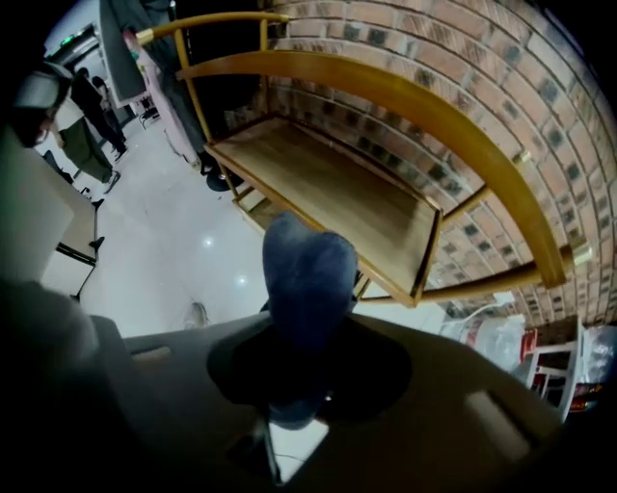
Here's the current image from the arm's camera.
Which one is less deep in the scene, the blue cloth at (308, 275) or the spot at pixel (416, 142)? The blue cloth at (308, 275) sits closer.
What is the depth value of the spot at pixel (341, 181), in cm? It's 33.0 cm away.
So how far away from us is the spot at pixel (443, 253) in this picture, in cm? Its depth is about 45.9 cm.
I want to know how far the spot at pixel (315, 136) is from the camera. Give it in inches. Its depth is about 16.0 in.
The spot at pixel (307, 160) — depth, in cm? About 34.9 cm from the camera.
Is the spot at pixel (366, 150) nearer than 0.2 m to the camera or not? No.
